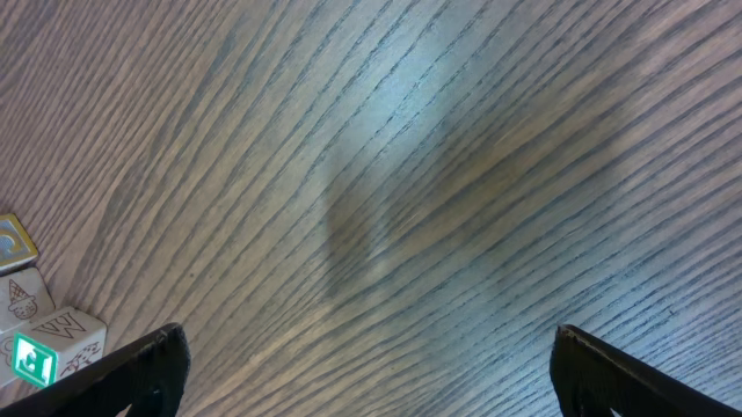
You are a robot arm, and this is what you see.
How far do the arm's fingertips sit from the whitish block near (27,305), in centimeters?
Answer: Approximately 24.5 cm.
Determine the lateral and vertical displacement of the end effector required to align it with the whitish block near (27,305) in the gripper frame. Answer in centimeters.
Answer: 20.6 cm to the left and 7.7 cm down.
